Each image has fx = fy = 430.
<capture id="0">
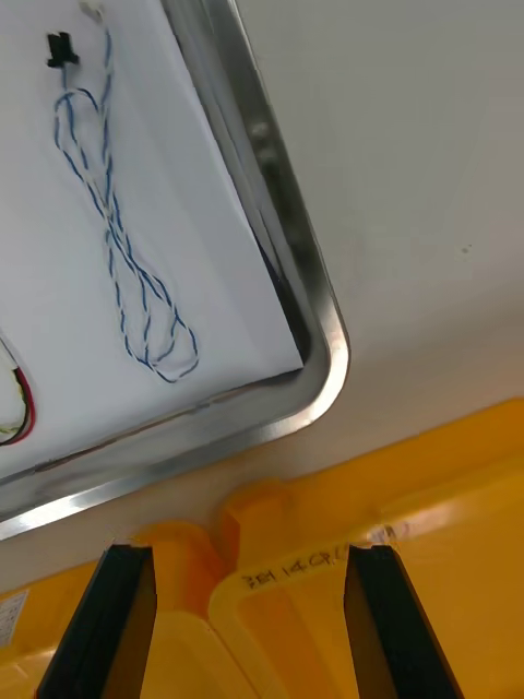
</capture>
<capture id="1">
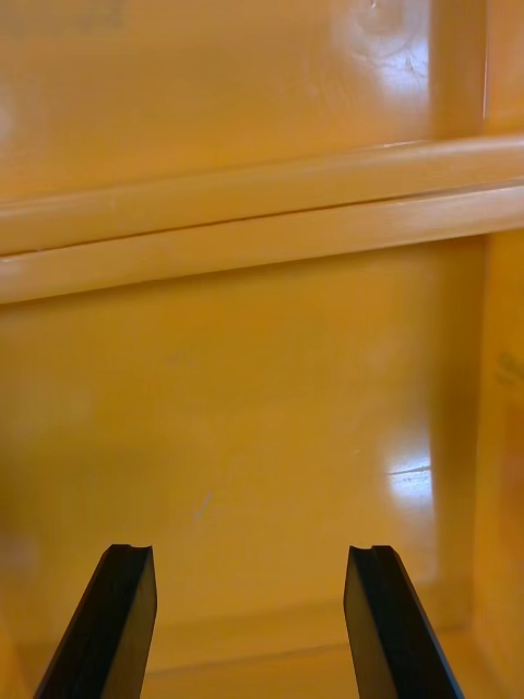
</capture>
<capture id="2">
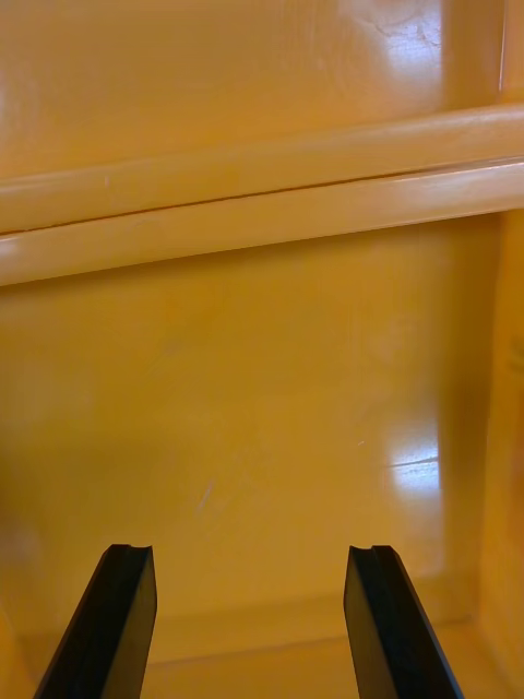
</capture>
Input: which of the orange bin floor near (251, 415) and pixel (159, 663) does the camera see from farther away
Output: Pixel (159, 663)
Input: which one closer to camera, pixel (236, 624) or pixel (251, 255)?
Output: Pixel (251, 255)
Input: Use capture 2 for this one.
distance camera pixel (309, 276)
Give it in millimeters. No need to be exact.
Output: 207 mm
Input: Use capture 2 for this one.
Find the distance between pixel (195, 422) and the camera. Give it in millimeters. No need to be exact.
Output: 229 mm
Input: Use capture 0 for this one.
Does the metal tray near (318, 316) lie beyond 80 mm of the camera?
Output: Yes
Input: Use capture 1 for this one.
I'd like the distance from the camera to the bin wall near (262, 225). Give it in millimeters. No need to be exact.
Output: 142 mm
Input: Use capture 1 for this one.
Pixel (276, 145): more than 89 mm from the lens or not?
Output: Yes
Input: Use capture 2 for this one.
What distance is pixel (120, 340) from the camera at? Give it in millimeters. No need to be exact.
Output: 211 mm
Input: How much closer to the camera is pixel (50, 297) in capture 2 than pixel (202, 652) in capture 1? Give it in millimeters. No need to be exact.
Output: 86 mm
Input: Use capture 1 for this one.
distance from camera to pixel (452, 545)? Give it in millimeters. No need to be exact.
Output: 275 mm
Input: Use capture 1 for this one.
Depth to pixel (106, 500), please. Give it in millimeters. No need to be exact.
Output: 245 mm
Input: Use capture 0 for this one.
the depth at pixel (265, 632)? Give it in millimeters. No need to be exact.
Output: 227 mm
